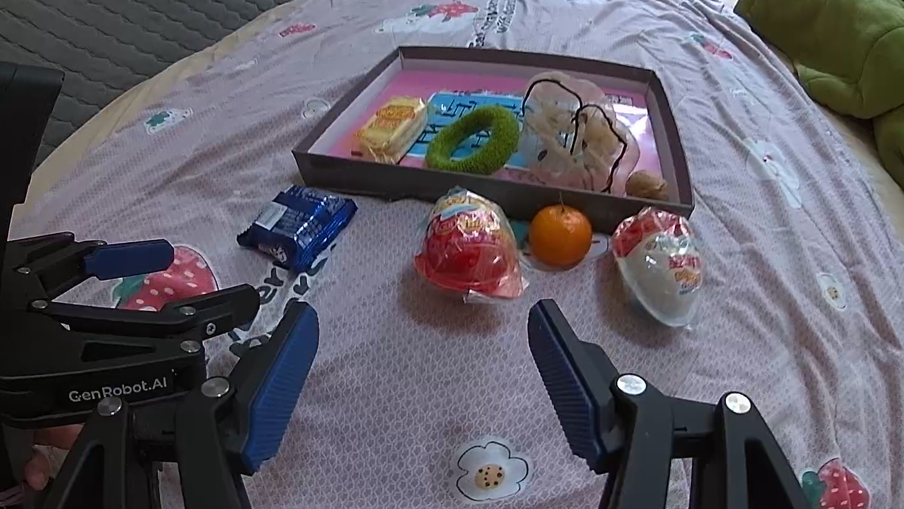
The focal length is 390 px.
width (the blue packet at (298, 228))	6 cm
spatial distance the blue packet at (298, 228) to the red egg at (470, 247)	12 cm
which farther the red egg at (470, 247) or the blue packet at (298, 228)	The blue packet
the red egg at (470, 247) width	5 cm
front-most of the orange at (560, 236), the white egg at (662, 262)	The white egg
